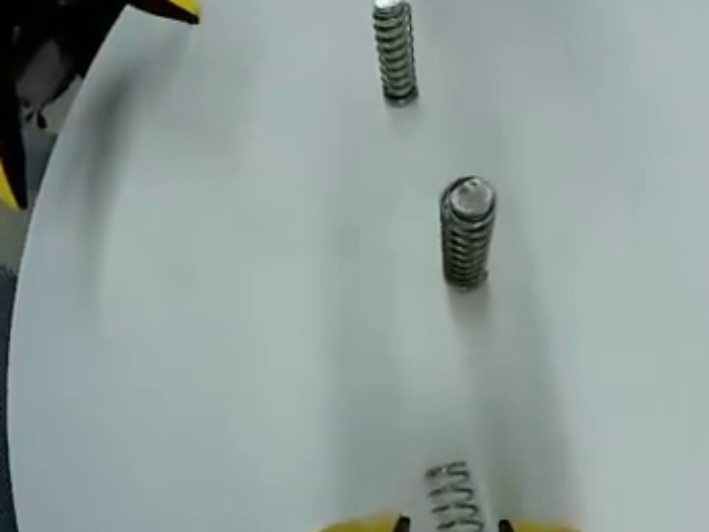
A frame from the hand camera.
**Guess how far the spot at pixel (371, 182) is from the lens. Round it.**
That's 18 cm.

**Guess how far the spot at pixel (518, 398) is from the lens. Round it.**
That's 14 cm.

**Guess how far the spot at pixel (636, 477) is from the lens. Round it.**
That's 12 cm.

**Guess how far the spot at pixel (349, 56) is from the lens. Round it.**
That's 22 cm.

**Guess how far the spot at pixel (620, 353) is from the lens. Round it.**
That's 14 cm.

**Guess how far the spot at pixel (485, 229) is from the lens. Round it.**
That's 12 cm.

